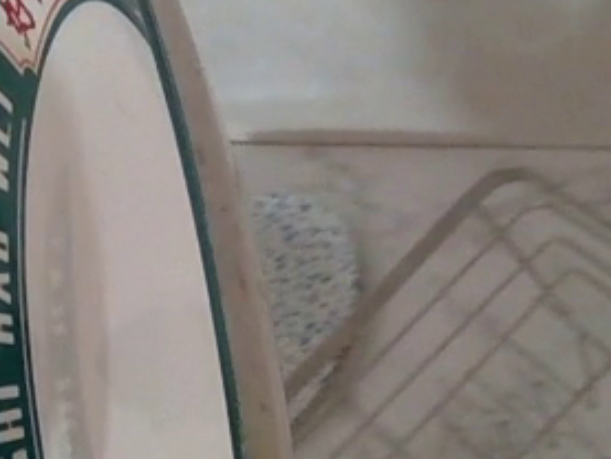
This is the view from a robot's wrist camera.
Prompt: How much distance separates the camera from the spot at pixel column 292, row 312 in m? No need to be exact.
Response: 0.65

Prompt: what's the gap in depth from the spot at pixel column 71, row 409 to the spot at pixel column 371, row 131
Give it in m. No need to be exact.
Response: 0.52

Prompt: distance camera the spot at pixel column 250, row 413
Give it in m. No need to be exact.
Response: 0.07

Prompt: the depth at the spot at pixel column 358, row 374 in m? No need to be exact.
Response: 0.60

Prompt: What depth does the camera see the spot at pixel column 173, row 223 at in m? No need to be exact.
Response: 0.14

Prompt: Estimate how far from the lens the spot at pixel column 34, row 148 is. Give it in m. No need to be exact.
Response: 0.19

